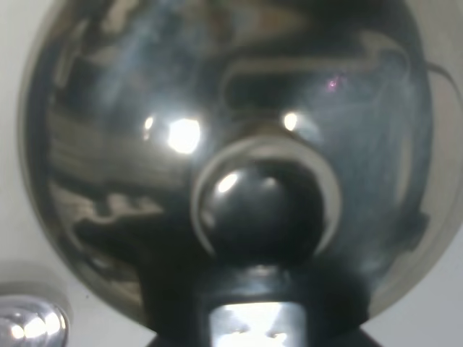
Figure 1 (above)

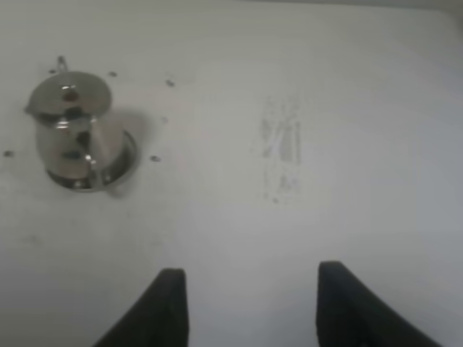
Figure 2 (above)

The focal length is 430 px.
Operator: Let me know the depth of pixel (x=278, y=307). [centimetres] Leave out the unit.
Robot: 37.5
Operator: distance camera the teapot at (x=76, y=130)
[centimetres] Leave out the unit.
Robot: 38.9
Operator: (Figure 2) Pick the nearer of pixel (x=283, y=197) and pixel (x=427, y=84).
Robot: pixel (x=283, y=197)
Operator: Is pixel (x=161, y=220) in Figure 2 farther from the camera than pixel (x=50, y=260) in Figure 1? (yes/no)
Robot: Yes
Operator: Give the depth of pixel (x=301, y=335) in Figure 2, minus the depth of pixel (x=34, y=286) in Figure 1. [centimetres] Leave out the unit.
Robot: 11.1
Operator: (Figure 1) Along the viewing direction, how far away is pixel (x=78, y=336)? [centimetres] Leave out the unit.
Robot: 29.1
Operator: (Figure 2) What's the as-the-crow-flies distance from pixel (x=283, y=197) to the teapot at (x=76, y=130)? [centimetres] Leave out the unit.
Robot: 21.1
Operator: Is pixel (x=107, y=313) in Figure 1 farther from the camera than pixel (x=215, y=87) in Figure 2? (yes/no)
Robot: No
